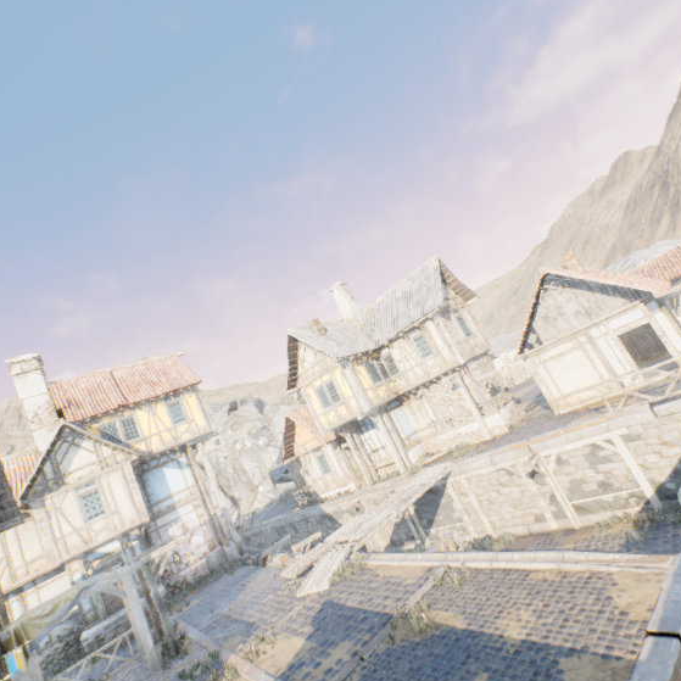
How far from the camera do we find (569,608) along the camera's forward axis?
587cm

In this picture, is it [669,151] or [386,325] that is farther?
[669,151]

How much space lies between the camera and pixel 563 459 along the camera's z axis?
14572 millimetres

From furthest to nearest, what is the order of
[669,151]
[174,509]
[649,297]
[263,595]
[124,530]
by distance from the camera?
[669,151] → [174,509] → [124,530] → [649,297] → [263,595]

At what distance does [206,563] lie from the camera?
2055 centimetres

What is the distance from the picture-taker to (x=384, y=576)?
10082mm

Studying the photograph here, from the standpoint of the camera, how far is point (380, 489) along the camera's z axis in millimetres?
20682

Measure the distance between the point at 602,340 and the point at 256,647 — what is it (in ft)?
53.9

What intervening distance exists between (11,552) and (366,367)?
18433mm

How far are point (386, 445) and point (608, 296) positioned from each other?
13.4 meters

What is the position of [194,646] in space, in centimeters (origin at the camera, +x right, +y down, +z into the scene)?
(-442, 927, 1194)

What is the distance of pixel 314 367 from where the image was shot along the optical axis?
22.5 m

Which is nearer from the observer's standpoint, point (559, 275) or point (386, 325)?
point (559, 275)

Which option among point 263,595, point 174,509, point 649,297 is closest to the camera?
point 263,595

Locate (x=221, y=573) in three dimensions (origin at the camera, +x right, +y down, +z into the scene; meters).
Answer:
(-5.98, 11.70, 19.75)

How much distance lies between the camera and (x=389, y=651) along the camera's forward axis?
23.1ft

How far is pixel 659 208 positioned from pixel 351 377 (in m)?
70.5

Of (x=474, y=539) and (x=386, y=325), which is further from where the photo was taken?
(x=386, y=325)

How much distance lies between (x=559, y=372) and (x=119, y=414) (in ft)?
72.6

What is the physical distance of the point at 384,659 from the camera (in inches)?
271

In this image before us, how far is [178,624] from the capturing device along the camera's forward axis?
14761 mm

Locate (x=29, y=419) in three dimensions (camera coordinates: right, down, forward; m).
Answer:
(-16.13, 4.13, 20.54)

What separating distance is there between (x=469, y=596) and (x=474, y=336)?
16264 mm
